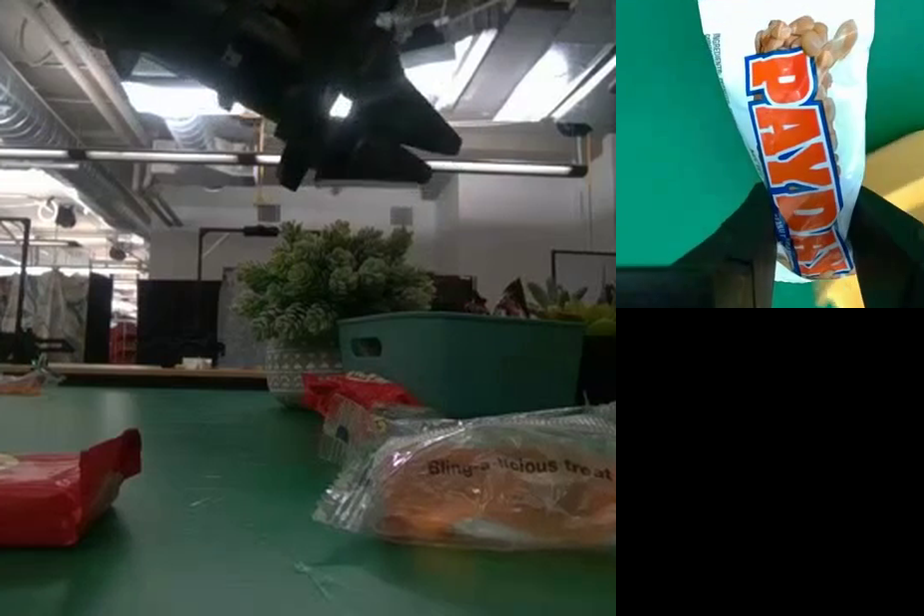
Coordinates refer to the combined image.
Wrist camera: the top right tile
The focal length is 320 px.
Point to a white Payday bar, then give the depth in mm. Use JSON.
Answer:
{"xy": [799, 120], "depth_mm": 77}

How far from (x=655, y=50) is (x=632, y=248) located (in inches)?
4.30

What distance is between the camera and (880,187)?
0.139 m

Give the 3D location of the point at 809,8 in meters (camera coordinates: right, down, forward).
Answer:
(0.009, -0.032, 0.071)

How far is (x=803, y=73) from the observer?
0.240 feet

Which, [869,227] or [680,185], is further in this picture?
[680,185]

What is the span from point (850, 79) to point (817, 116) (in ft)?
0.038

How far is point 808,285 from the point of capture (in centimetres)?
22.1

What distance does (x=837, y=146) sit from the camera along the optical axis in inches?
3.12

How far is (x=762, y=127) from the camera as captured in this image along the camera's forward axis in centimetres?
7.9

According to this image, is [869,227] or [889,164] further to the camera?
[889,164]

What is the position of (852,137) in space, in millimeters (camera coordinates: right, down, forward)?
(20, -4, 79)

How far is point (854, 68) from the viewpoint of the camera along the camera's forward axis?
0.073 metres

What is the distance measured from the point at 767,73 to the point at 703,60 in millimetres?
57

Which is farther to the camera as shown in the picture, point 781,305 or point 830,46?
point 781,305

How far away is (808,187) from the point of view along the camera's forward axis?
8.2 cm

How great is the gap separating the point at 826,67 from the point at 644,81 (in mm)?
81

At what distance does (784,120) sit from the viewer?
0.253 ft
